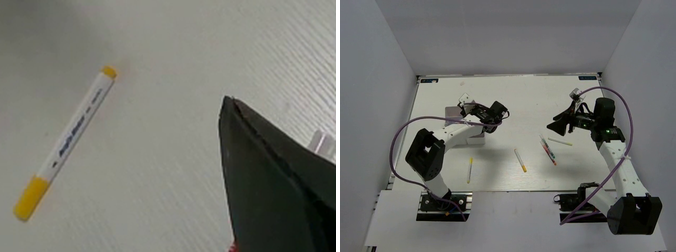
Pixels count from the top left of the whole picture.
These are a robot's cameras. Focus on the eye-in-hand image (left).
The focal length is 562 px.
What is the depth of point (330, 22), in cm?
37.2
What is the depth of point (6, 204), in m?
0.402
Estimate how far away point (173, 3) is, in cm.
41.9
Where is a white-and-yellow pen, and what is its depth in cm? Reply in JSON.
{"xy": [64, 143], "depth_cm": 39.7}
